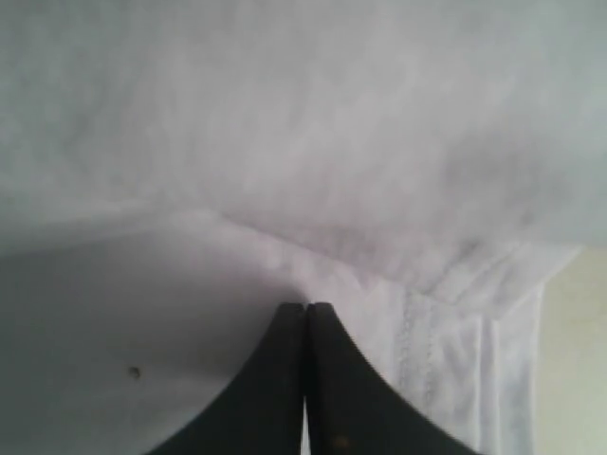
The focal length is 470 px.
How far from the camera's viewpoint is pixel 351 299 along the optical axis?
0.125 metres

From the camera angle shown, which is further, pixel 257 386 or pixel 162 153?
pixel 162 153

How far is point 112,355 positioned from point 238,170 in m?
0.054

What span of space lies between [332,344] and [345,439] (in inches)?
1.20

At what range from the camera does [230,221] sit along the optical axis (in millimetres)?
122

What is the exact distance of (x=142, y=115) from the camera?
0.391ft

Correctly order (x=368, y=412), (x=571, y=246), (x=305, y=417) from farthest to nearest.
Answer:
(x=571, y=246) > (x=305, y=417) > (x=368, y=412)

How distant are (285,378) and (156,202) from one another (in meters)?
0.058

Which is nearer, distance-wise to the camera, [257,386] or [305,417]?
[257,386]

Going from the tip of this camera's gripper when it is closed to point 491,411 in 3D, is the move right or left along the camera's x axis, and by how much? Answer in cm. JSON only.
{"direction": "right", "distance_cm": 5.0}

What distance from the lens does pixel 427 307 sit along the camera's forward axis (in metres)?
0.131

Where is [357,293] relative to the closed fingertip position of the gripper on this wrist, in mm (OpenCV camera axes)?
(13, -11, 6)

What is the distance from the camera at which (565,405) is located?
131 mm

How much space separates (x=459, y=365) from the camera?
13.0cm

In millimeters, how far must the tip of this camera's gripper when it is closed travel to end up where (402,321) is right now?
28

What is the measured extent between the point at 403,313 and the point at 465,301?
18mm

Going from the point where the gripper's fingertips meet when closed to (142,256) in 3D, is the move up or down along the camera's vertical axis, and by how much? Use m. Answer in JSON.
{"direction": "up", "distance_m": 0.022}

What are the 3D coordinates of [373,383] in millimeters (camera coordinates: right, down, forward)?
(12, 30, 81)

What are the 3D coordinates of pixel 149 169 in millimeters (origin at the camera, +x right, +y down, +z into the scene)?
(-39, -10, 119)

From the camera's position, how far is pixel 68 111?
0.377 feet

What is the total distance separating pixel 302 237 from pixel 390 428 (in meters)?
0.066

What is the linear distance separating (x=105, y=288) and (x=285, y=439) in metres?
0.066

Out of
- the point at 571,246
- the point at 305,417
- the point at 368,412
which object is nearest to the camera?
the point at 368,412

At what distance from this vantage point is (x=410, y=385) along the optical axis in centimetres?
12.8

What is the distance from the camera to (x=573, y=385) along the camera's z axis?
0.432ft

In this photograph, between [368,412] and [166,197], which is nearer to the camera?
[368,412]

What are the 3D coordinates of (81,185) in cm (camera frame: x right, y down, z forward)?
(-5.3, -0.6, 11.4)
